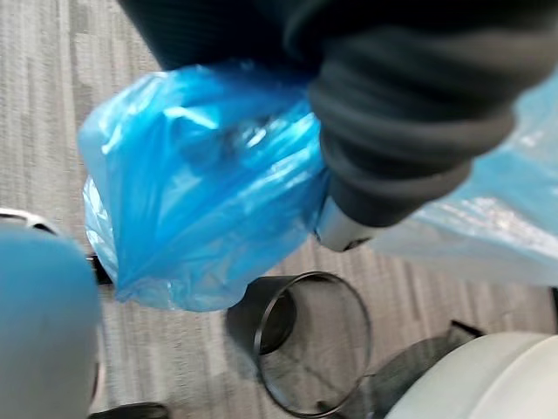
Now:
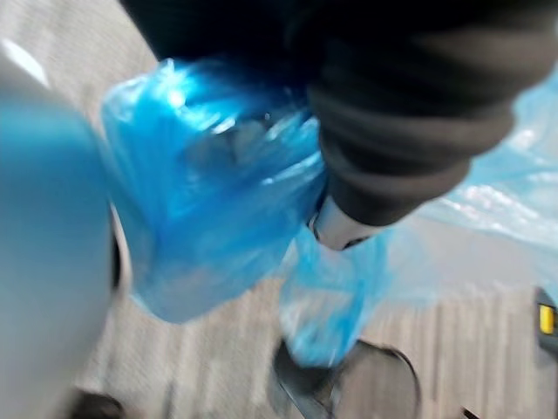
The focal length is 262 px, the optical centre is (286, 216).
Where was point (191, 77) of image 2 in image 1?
moved
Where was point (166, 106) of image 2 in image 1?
moved
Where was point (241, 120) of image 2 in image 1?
moved
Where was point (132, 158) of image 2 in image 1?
moved
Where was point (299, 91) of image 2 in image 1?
moved
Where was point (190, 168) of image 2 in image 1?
moved
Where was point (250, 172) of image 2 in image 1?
moved
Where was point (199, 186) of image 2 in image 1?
moved
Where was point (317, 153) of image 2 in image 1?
moved
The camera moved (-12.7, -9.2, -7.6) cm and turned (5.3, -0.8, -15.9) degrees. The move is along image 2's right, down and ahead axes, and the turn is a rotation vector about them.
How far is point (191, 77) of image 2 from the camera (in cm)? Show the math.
Same point in image 1: it moved, so can't triangulate
Depth by eye ~ 7.5 cm
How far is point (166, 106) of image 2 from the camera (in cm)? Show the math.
Same point in image 1: it moved, so can't triangulate
Depth by eye ~ 7.7 cm
